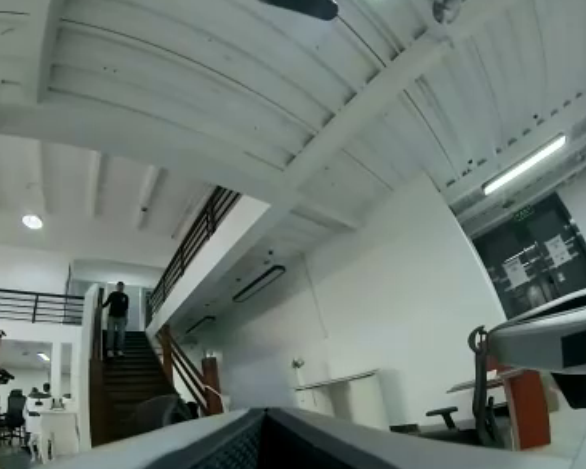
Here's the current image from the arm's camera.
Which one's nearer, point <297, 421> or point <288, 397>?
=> Point <297, 421>
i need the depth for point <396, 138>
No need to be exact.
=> About 2.3 meters
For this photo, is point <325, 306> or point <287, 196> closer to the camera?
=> Point <287, 196>
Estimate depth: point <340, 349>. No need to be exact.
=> About 2.7 meters
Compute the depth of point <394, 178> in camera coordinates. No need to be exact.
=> About 2.8 meters
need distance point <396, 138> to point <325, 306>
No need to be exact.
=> About 2.1 meters
